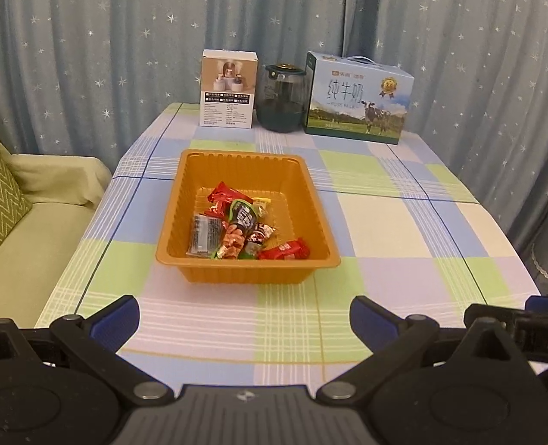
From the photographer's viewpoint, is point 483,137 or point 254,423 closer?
point 254,423

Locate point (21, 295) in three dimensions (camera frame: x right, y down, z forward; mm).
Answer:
(-686, 206, 665)

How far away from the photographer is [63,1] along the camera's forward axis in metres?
0.705

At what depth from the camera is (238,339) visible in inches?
13.82

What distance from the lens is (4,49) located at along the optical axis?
745 millimetres

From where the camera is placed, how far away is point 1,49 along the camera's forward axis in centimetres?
73.5

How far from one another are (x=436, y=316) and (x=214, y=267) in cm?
31.7

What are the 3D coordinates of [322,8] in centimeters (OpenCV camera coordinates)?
(14.7, -59.3, 74.9)

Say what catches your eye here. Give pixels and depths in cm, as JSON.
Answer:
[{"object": "starry curtain", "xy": [80, 55], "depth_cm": 82.8}, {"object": "snacks", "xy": [239, 227], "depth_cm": 44.9}, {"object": "orange tray", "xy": [296, 175], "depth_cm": 56.2}, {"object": "green sofa", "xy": [37, 213], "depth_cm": 91.8}, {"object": "white box", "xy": [228, 93], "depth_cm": 74.5}, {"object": "desk", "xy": [404, 222], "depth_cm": 57.3}]

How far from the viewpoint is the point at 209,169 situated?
21.90 inches

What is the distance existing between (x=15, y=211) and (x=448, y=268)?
4.050 ft

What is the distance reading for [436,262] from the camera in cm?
49.8

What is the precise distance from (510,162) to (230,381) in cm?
142.0

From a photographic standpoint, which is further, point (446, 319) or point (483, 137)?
point (483, 137)

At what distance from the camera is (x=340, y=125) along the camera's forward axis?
0.817m

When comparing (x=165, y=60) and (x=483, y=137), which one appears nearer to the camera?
(x=165, y=60)

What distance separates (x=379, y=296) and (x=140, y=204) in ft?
1.342

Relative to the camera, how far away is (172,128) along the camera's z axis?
0.758 metres
